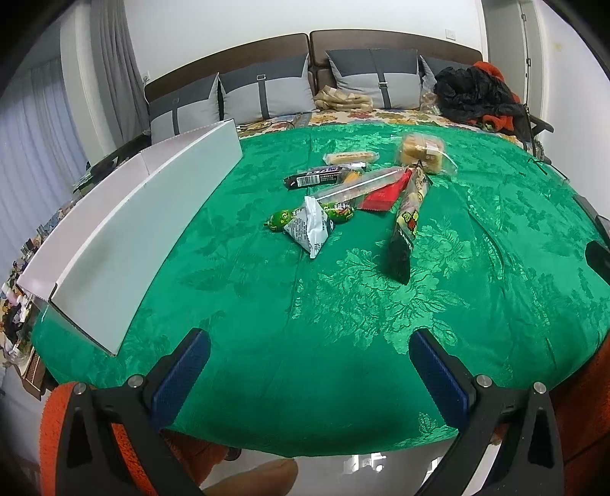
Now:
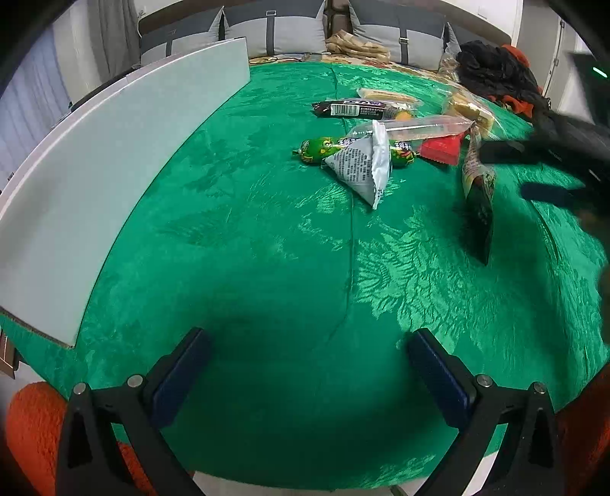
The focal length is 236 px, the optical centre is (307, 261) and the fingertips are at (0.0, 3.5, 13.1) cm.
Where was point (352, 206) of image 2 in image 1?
[300, 258]
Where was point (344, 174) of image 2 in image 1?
[295, 237]
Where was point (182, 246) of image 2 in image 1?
[193, 291]
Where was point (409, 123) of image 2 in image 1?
[352, 183]
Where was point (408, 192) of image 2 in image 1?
[345, 241]
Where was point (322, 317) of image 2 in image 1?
[272, 329]
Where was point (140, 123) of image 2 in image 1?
[160, 207]
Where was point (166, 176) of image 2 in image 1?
[182, 244]
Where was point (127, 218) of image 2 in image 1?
[157, 272]
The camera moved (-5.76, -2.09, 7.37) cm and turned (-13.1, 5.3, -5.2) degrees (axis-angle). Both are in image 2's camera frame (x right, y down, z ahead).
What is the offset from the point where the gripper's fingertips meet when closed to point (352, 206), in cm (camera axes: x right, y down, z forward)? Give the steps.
Match in image 1: (300, 258)
Lens distortion: small
Corrected for the turn = (300, 258) rotated by (13.1, -5.3, 5.2) degrees = (280, 201)
Disparity in x = 280 - 352 = -72 px
Pixels from centre = 280 - 307 = -27 px
Depth = (focal length * move right - pixels from centre * move ahead) / disparity = (236 * (-5.76) - (-27) * 7.37) / (-72) = (-1359.36 - (-198.99)) / (-72) = -1160.37 / (-72) = 16.1 cm
Right of the camera ≈ 3.1 cm
Down from the camera ≈ -3.9 cm
Offset = (right, down, depth) - fingertips = (3.1, -3.9, 16.1) - (0.0, 3.5, 13.1) = (3.1, -7.4, 3.0) cm
Between the fingers? no
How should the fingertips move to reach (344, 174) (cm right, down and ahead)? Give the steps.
Match in image 1: (295, 237)
Lens distortion: small
Corrected for the turn = (295, 237) rotated by (13.1, -5.3, 5.2) degrees = (277, 178)
Disparity in x = 277 - 344 = -67 px
Pixels from centre = 277 - 307 = -30 px
Depth = (focal length * move right - pixels from centre * move ahead) / disparity = (236 * (-5.76) - (-30) * 7.37) / (-67) = (-1359.36 - (-221.1)) / (-67) = -1138.26 / (-67) = 17.0 cm
Right of the camera ≈ 2.8 cm
Down from the camera ≈ -6.6 cm
Offset = (right, down, depth) - fingertips = (2.8, -6.6, 17.0) - (0.0, 3.5, 13.1) = (2.8, -10.1, 3.9) cm
Between the fingers? no
